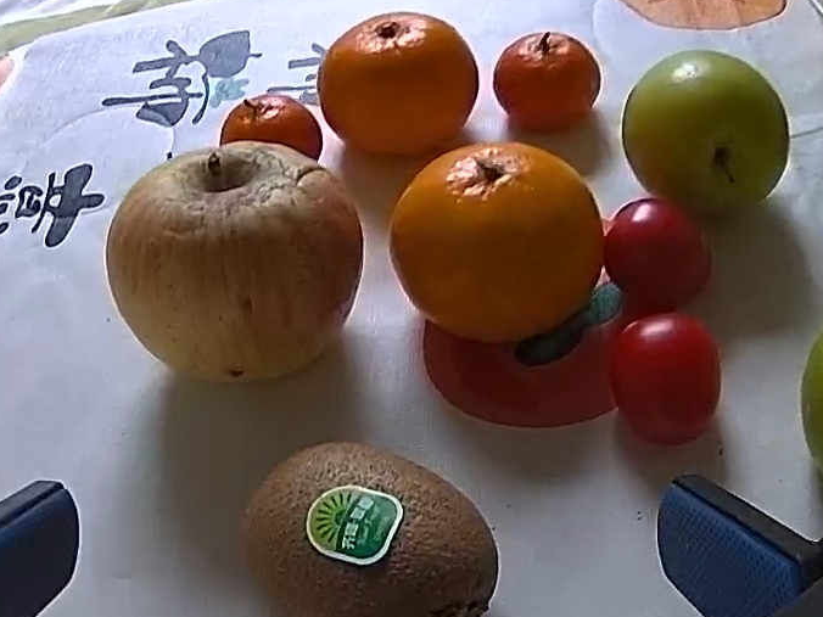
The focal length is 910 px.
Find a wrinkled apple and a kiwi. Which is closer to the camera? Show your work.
Wrinkled apple: at (234, 263), depth ≈ 23.2 cm
Kiwi: at (370, 555), depth ≈ 18.9 cm
Depths: 18.9 < 23.2
Answer: kiwi
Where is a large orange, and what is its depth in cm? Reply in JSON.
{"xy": [496, 242], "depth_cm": 24.3}
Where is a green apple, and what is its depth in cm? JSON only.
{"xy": [705, 129], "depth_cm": 26.1}
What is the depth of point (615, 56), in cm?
35.7
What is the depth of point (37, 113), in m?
0.404
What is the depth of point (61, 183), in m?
0.363
